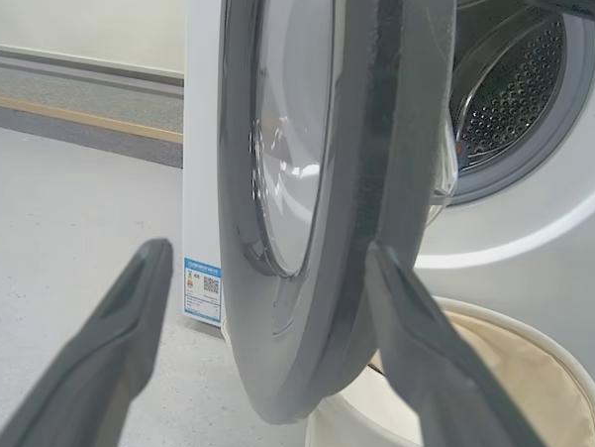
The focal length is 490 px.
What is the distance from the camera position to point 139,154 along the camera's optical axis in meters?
1.52

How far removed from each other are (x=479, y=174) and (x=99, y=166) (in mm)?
1195

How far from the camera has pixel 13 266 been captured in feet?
3.20

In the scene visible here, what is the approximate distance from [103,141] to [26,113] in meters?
0.30

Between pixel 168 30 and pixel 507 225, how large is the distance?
1.48 meters

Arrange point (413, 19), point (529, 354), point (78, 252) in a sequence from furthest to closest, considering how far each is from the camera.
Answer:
point (78, 252), point (529, 354), point (413, 19)

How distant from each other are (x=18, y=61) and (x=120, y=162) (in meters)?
0.89

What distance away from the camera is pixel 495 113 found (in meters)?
0.57

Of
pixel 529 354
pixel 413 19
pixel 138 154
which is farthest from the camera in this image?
pixel 138 154

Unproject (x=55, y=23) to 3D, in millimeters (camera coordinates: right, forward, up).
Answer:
(-942, 1820, 781)

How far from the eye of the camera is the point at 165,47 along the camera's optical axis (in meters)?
1.73

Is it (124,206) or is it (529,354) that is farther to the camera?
(124,206)

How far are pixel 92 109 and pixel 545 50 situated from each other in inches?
56.05

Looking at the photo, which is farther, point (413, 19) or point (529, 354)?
point (529, 354)

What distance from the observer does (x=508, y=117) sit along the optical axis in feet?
1.85

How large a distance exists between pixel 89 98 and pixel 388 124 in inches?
69.02

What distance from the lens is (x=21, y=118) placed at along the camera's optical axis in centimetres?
160.1

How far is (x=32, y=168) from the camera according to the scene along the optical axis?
4.535 ft

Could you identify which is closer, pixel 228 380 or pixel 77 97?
pixel 228 380

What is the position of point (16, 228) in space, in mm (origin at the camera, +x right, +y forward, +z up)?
(-647, 1096, -12)

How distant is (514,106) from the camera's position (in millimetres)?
554

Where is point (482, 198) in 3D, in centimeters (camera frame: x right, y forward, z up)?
(22.9, 60.2, 3.1)

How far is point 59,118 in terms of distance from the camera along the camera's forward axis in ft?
5.10
